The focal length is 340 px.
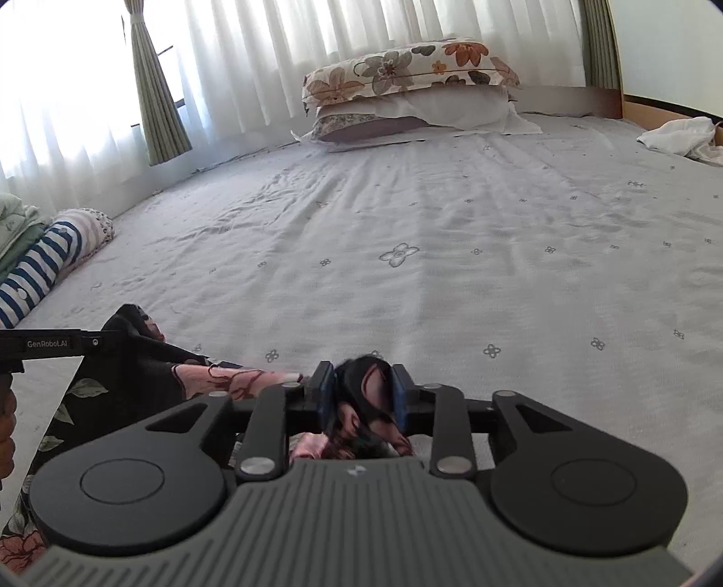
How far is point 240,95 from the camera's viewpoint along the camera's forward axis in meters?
1.38

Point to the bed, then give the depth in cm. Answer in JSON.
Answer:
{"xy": [452, 270], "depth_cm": 31.7}

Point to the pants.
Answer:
(135, 384)

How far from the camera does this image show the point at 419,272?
1.069 ft

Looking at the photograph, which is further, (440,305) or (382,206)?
(382,206)

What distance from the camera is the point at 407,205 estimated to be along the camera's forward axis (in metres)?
0.49

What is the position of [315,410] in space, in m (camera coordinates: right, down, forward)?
(-0.012, 0.034, 0.088)

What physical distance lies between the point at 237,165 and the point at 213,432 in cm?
153.7

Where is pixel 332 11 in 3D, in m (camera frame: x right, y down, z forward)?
(-0.114, -1.222, 1.112)

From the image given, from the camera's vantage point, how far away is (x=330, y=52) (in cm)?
124.5

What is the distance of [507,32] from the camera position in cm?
104.4

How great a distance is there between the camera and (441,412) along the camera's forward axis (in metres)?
0.08

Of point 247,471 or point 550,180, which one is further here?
point 550,180

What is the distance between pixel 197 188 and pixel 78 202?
1.932 feet

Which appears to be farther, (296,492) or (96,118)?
(96,118)

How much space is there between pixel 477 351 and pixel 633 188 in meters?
0.47

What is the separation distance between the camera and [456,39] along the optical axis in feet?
3.08

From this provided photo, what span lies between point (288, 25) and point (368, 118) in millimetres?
790

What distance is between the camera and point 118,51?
1.12m
